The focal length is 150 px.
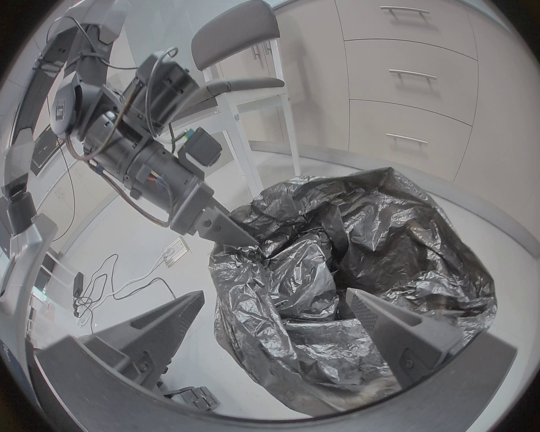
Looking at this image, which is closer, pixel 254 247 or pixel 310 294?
pixel 310 294

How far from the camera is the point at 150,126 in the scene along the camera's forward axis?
3.79 inches

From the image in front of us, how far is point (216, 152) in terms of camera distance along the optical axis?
146mm

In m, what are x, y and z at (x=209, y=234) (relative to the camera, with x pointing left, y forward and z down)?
(0.052, 0.123, 0.016)

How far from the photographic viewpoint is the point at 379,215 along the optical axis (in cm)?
15.8

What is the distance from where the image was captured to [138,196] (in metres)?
0.119

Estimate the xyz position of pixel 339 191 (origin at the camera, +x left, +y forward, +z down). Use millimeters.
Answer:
(-78, 159, -28)

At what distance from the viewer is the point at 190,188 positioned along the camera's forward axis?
0.132m

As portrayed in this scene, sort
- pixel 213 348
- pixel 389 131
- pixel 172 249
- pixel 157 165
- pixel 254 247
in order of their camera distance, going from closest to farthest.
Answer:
pixel 157 165, pixel 254 247, pixel 213 348, pixel 389 131, pixel 172 249

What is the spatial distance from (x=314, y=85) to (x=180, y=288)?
0.917m

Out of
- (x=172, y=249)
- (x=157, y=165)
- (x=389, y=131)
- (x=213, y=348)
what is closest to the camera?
(x=157, y=165)

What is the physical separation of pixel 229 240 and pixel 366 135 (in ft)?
2.113

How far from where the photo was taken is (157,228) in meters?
0.710

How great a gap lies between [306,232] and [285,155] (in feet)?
2.862

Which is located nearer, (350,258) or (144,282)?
(350,258)

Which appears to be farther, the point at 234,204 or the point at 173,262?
the point at 234,204

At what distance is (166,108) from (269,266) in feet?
0.580

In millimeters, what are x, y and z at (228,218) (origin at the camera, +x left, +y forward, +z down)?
(36, 130, 2)

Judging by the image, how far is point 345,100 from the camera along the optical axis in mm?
450

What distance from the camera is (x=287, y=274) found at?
135 mm

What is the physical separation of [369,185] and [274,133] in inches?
31.03

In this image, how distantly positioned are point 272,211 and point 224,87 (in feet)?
0.814

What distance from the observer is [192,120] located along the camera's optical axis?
27.3 centimetres
